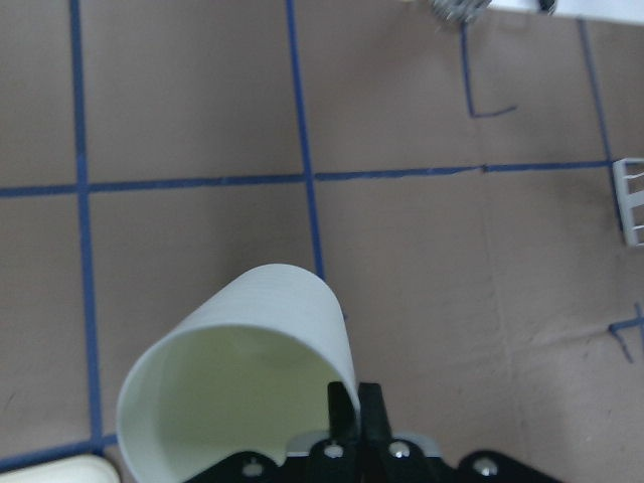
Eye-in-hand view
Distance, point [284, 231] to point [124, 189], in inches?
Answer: 6.6 in
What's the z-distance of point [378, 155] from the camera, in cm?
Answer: 56.8 cm
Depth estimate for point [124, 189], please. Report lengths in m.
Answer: 0.464 m
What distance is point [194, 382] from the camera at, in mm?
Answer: 199 mm
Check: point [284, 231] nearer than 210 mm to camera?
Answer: no
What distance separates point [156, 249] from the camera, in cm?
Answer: 46.5 cm
